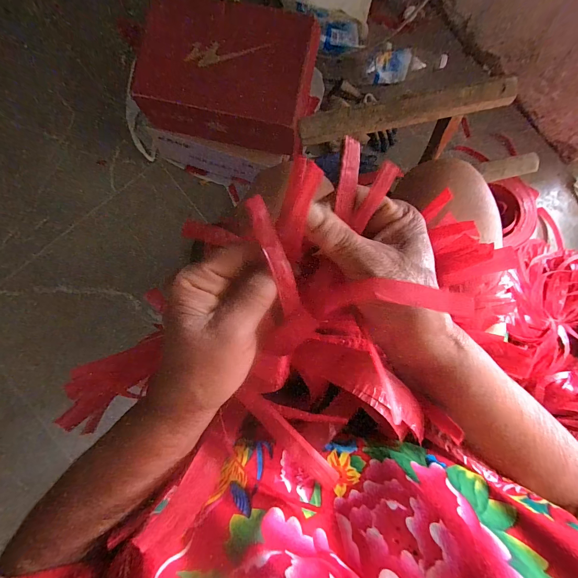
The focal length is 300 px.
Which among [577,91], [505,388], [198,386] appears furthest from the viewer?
[577,91]

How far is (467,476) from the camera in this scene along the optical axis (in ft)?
0.724

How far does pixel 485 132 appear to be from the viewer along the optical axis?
89.9 centimetres

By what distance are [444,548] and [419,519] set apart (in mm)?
18

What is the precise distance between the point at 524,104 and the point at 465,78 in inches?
6.65

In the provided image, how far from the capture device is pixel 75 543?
215 mm

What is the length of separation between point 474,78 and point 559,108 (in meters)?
0.223

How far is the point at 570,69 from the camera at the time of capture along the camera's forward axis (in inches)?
27.79

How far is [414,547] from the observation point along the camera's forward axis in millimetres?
180

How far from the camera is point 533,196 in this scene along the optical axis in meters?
0.754

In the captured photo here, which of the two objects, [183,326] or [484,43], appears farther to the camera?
[484,43]

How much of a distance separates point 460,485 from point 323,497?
9.6 centimetres

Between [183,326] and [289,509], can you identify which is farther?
[289,509]

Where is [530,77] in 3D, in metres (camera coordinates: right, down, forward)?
(0.614, -0.537, 0.769)

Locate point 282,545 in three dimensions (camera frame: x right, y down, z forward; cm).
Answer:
(-0.4, 15.6, 18.4)

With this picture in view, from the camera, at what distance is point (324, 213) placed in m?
0.188

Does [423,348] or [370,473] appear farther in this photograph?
[370,473]

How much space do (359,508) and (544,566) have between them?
0.340 ft

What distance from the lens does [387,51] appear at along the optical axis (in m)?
0.765

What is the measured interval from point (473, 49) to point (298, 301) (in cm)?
97.8

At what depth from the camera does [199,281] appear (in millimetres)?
197

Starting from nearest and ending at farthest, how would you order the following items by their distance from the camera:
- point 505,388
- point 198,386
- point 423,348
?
1. point 198,386
2. point 423,348
3. point 505,388

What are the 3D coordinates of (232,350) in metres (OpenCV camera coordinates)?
(-0.034, 0.037, 0.183)
